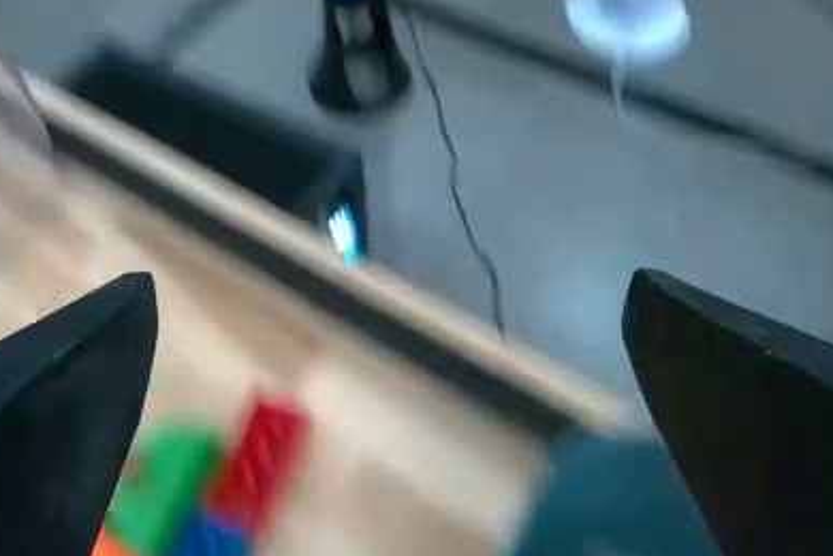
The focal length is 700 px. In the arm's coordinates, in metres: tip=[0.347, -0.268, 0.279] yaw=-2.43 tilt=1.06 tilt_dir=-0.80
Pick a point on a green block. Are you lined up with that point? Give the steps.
Green block: at (156, 501)
Where the gripper would land if lowered straight down: below the picture
Offset right in the picture ≈ -0.124 m
Offset up in the picture ≈ 0.041 m
Picture right, in the arm's axes = (cos(yaw), sin(yaw)) = (cos(-2.43), sin(-2.43)) = (-0.757, -0.653)
Picture up, in the arm's axes = (-sin(yaw), cos(yaw)) = (0.653, -0.757)
Move = offset right × picture right + offset up × picture up = -0.124 × (-0.757, -0.653) + 0.041 × (0.653, -0.757) = (0.121, 0.050) m
Target = tip + move = (0.347, -0.268) + (0.121, 0.050) = (0.468, -0.218) m
Distance to move = √(0.121² + 0.050²) = 0.131 m
Lined up (within 0.02 m)? 0.131 ≥ 0.02, so no
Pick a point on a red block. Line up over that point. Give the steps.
Red block: at (246, 490)
Where the gripper would land if lowered straight down: below the picture
Offset right in the picture ≈ -0.084 m
Offset up in the picture ≈ 0.048 m
Picture right, in the arm's axes = (cos(yaw), sin(yaw)) = (cos(-2.43), sin(-2.43)) = (-0.757, -0.653)
Picture up, in the arm's axes = (-sin(yaw), cos(yaw)) = (0.653, -0.757)
Move = offset right × picture right + offset up × picture up = -0.084 × (-0.757, -0.653) + 0.048 × (0.653, -0.757) = (0.095, 0.019) m
Target = tip + move = (0.347, -0.268) + (0.095, 0.019) = (0.442, -0.249) m
Distance to move = √(0.095² + 0.019²) = 0.097 m
Lined up before the move (within 0.02 m)? 0.097 ≥ 0.02, so no
